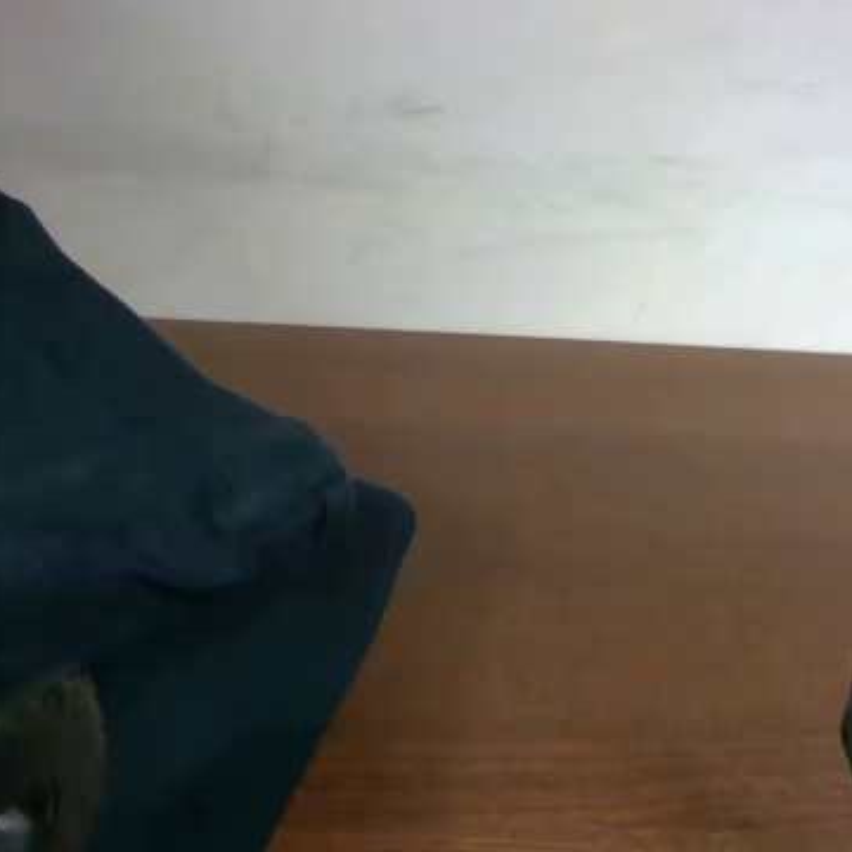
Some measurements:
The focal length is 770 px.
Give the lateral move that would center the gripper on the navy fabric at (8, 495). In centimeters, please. 11.7 centimeters left
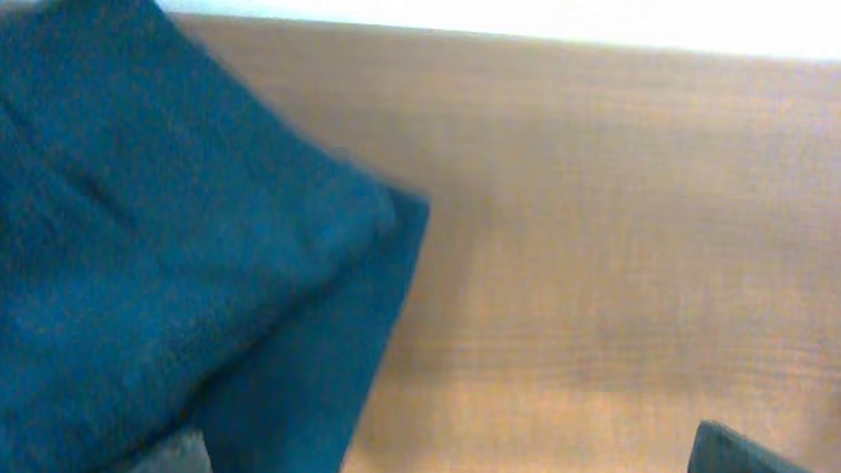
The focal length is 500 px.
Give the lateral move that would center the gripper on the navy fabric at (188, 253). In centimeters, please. 11.2 centimeters left
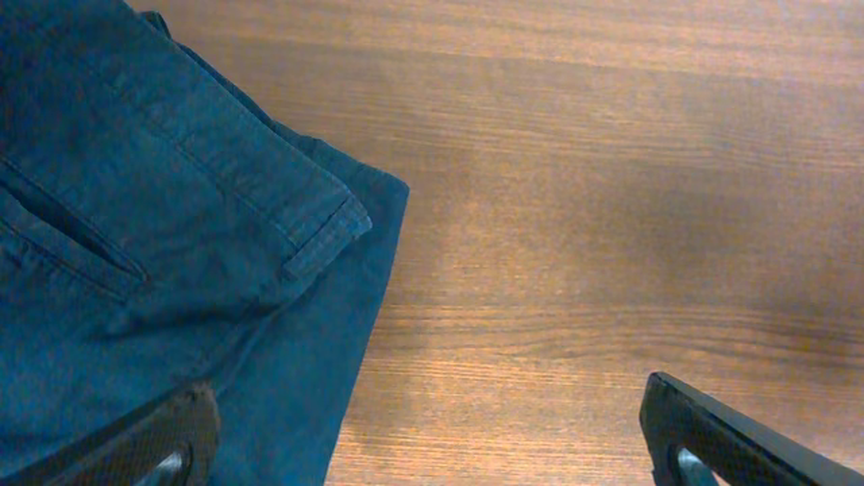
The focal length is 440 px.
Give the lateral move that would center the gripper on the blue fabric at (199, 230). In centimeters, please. 11.0 centimeters left
